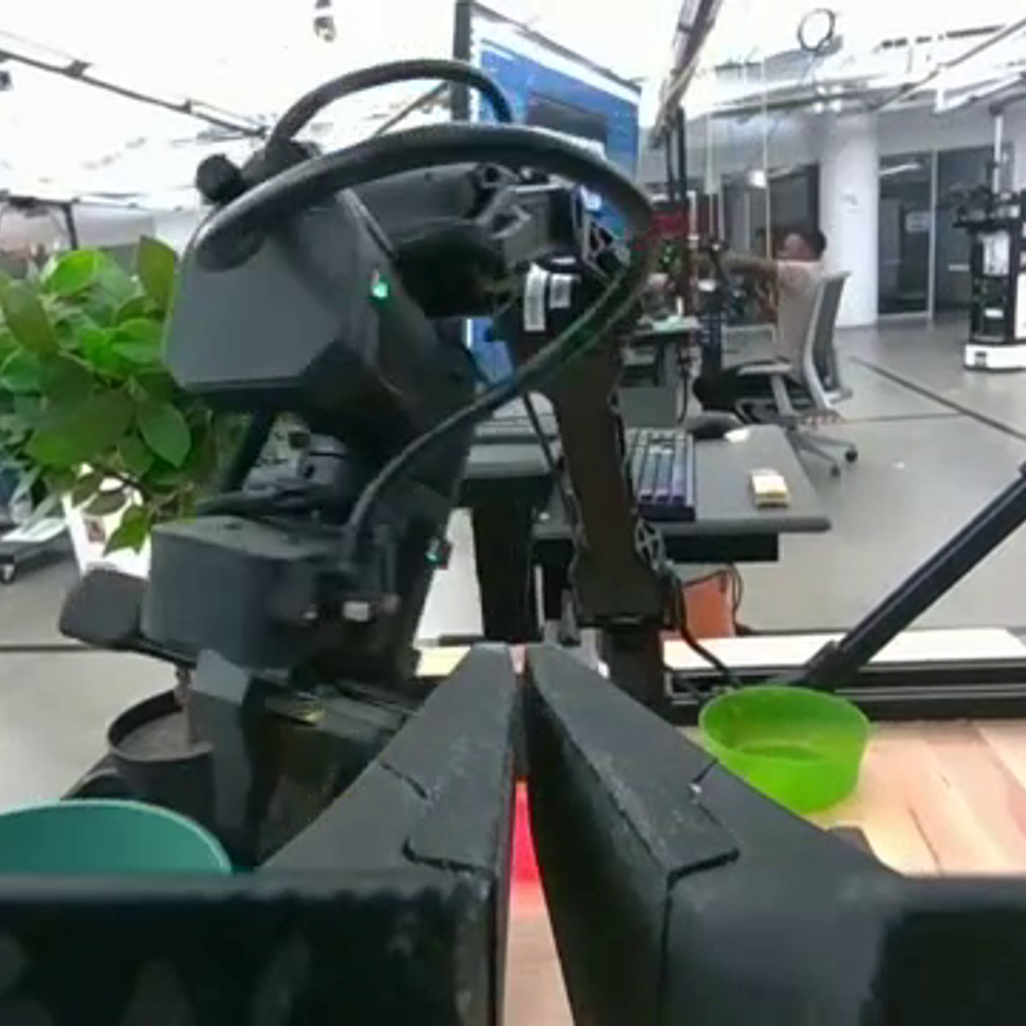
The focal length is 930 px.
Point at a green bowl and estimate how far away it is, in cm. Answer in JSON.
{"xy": [782, 731], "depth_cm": 70.0}
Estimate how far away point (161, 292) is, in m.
0.491
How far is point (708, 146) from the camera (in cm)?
472.6
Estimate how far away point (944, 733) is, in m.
0.713
